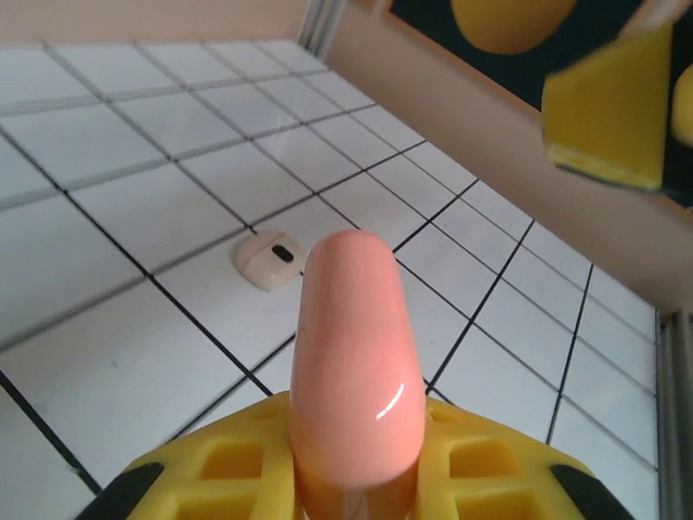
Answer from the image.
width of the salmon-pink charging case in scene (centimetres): 2.0
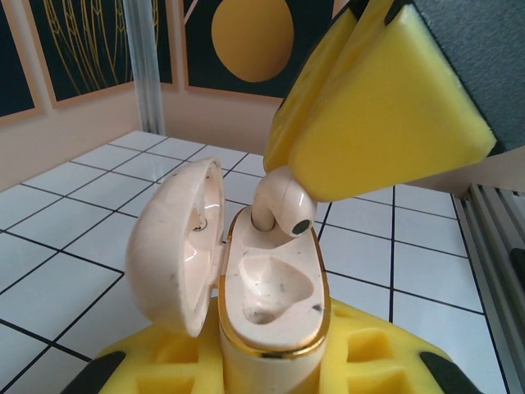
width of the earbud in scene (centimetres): 1.6
